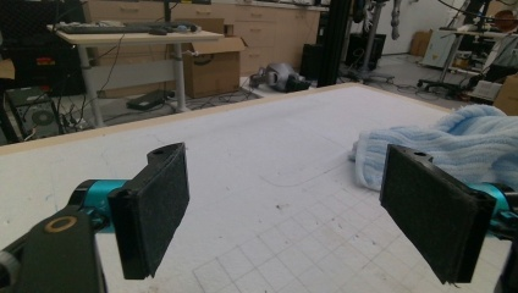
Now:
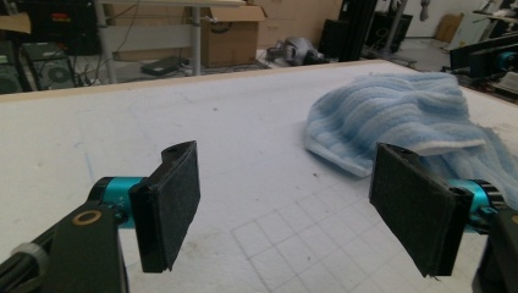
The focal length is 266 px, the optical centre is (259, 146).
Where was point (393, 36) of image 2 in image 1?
[370, 54]
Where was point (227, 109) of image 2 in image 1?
[198, 147]
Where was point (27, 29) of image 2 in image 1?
[11, 75]
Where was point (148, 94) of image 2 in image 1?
[122, 139]
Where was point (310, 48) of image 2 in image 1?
[291, 72]
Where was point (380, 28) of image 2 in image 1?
[356, 49]
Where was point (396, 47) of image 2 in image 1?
[373, 64]
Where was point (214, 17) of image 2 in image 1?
[195, 51]
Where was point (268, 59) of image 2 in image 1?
[251, 85]
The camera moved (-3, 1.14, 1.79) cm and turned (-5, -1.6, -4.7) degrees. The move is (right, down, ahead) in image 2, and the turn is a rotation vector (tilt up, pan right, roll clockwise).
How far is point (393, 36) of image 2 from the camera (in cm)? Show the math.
Match in image 1: (370, 54)
Lens distortion: small
Corrected for the turn = (370, 54) rotated by (5, 1.6, 4.7) degrees = (391, 36)
Shift in x = 391 - 393 = -2 px, too small to triangulate
Depth: about 337.8 cm
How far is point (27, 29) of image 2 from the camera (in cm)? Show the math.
Match in image 1: (11, 75)
Lens distortion: small
Corrected for the turn = (11, 75) rotated by (5, 1.6, 4.7) degrees = (25, 31)
Shift in x = 25 - 27 = -2 px, too small to triangulate
Depth: about 180.3 cm
